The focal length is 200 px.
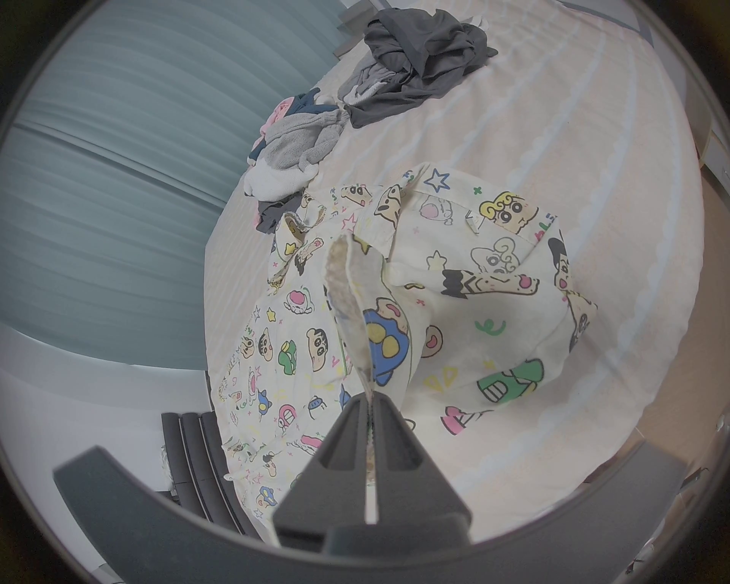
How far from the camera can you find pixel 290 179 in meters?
0.333

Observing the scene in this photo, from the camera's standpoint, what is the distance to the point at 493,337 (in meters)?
0.116

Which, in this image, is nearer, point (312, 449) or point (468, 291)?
point (468, 291)

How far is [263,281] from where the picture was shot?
0.368 m

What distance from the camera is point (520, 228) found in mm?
131

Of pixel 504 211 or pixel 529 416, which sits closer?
pixel 529 416

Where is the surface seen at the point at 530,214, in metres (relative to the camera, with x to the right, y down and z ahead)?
(0.132, -0.063, 0.123)

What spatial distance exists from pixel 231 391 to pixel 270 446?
20.2 cm

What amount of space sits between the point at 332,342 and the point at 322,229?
15.8cm

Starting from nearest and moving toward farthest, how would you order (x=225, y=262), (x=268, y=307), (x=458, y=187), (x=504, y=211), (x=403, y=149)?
1. (x=504, y=211)
2. (x=458, y=187)
3. (x=403, y=149)
4. (x=268, y=307)
5. (x=225, y=262)

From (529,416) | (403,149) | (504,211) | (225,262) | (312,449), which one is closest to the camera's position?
(529,416)

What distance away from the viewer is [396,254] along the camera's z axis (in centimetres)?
20.0

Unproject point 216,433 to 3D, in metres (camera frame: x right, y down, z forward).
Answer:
(-1.300, 1.226, 1.230)

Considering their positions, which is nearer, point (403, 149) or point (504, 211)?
point (504, 211)

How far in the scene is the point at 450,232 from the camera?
163mm

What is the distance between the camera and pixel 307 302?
24.9cm

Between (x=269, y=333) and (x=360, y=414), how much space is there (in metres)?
0.275

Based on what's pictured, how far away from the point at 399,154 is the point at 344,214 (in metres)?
0.115

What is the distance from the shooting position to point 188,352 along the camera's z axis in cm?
143.9

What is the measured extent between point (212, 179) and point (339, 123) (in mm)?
1131

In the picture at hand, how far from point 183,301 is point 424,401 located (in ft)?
6.103

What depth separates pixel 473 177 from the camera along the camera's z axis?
0.493 ft

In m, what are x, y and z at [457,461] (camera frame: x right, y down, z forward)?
(0.072, 0.131, 0.115)
